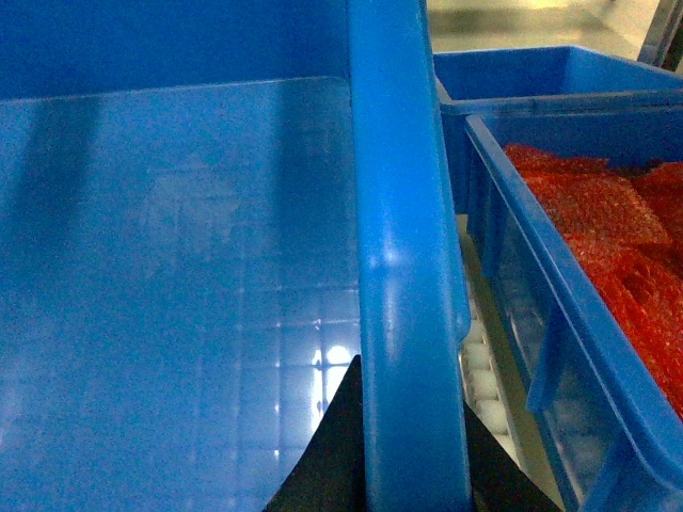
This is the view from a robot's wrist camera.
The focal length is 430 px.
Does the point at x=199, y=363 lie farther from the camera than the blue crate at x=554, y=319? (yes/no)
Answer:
No.
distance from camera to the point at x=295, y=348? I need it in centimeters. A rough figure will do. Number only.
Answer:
23
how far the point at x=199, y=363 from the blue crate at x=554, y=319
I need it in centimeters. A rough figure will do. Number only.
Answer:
22
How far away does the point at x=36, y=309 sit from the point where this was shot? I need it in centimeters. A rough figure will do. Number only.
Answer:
25
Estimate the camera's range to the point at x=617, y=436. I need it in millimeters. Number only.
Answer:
207
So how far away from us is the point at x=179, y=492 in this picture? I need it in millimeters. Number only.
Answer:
217
